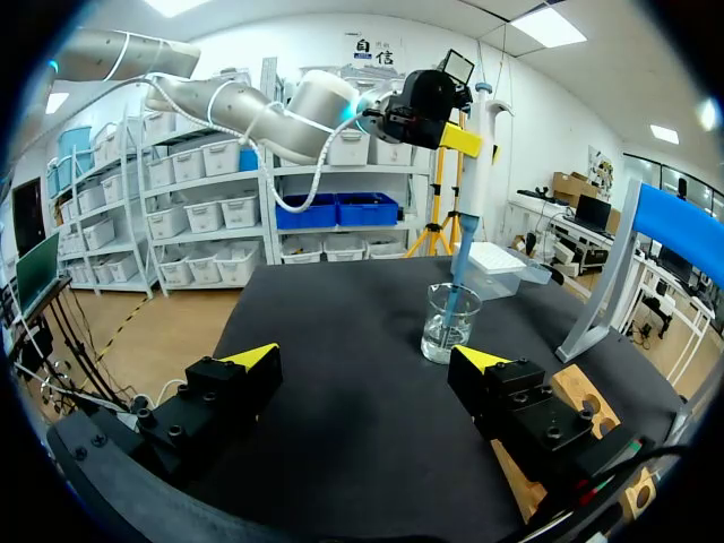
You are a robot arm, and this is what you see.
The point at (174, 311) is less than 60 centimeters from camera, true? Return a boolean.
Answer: False
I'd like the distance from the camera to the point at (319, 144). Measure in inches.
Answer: 14.0 inches
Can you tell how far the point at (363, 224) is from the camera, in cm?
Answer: 163.7 centimeters
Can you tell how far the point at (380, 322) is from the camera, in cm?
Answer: 34.3 centimeters
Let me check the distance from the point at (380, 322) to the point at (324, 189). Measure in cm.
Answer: 193.6 centimeters
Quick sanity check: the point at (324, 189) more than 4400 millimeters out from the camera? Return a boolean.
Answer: False
